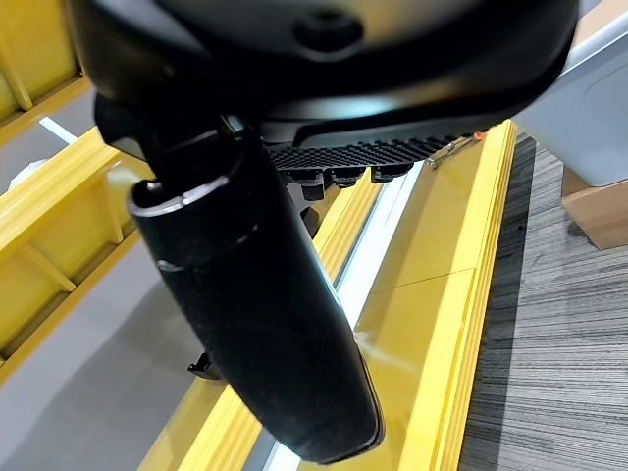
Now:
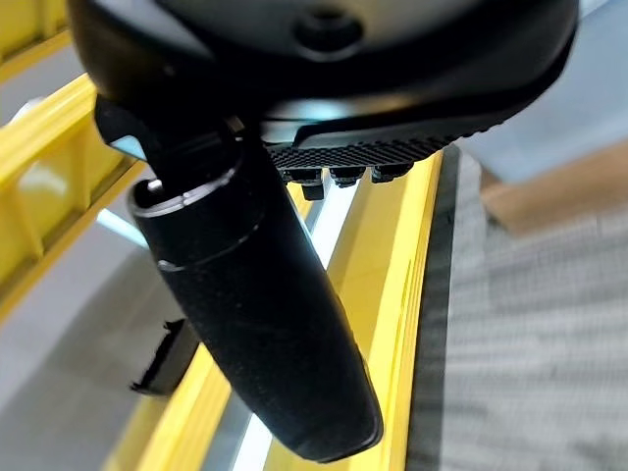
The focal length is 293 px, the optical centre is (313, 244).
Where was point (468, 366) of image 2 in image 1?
[536, 393]
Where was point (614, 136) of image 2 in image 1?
out of view
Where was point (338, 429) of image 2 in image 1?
on the gripper
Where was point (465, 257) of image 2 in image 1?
[538, 268]
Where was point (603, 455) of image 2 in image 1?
out of view
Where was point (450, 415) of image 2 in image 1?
[510, 445]
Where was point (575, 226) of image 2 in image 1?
out of view
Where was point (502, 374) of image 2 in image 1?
[577, 406]
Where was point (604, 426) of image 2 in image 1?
out of view
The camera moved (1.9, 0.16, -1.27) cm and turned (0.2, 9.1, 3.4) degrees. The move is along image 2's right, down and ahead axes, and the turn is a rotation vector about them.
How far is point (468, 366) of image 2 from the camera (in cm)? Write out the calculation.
Same point in image 1: (536, 393)
Lens distortion: small
With the camera's turn undone = (536, 393) rotated by (-0.2, -9.1, -3.4) degrees = (478, 369)
Shift in x = 478 − 468 = 10 px
Pixels from centre = 478 − 313 = 165 px
Depth = (focal length × move right − pixels from centre × move ahead) ÷ shift = (293 × 1.9 − 165 × (-1.27)) ÷ 10 = (556.7 − (-209.55)) ÷ 10 = 766.25 ÷ 10 = 76.6 cm
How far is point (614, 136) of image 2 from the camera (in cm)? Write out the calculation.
Same point in image 1: out of view, so can't triangulate
Depth ≈ 55.3 cm
